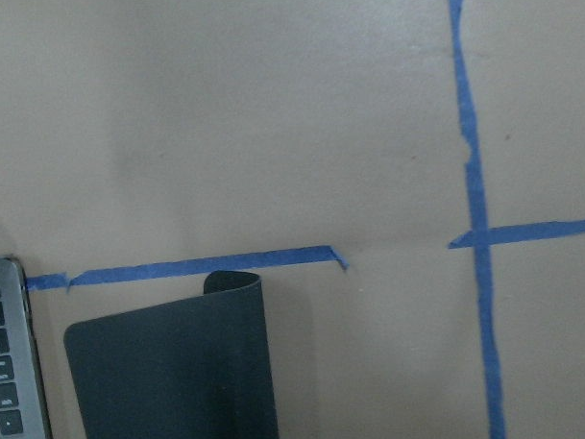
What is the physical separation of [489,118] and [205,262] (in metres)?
0.20

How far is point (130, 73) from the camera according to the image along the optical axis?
28.9 cm

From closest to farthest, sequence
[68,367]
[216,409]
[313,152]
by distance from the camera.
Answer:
[216,409] < [313,152] < [68,367]

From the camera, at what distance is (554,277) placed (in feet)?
0.86

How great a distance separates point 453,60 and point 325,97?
0.08 metres

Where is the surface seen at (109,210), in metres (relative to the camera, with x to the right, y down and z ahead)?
(-0.121, -0.006, 0.293)

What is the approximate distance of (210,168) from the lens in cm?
28.5

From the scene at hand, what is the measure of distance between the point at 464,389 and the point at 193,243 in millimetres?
191

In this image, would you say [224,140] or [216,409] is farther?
[224,140]

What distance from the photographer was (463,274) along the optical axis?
26.9 cm

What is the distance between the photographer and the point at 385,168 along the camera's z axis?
0.894 feet

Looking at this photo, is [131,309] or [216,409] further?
[131,309]

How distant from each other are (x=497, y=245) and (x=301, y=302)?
123 mm

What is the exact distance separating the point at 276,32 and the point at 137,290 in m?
0.19

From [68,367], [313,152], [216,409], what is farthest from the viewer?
[68,367]

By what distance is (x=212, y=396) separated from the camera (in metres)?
0.25

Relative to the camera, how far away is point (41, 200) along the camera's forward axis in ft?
0.98

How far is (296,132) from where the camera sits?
0.28m

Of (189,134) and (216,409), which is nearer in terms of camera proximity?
(216,409)

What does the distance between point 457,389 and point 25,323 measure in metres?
0.28

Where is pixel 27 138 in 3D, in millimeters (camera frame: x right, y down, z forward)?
(-179, -55, 298)

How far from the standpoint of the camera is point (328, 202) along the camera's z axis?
27.7 centimetres

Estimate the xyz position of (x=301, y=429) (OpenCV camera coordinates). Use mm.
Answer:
(5, 133, 283)
